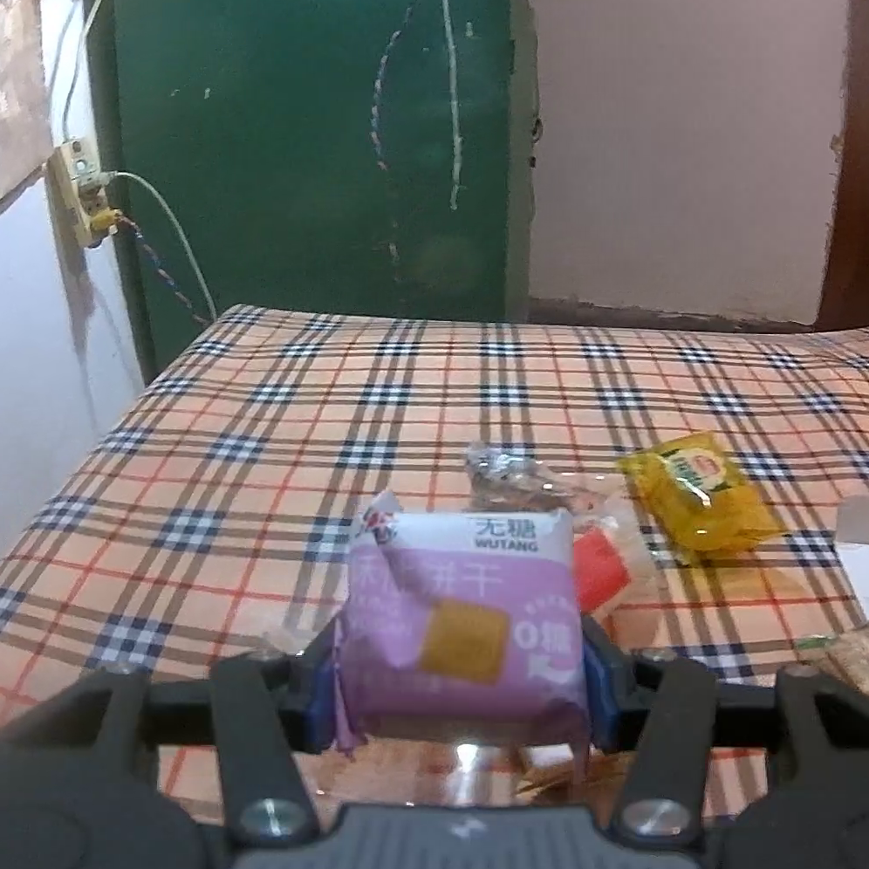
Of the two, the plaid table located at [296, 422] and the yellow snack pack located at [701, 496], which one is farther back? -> The plaid table
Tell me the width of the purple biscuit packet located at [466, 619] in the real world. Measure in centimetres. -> 5 centimetres
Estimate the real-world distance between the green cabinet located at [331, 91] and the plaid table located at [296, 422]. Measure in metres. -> 0.50 metres
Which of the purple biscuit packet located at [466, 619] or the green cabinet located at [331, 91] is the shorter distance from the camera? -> The purple biscuit packet
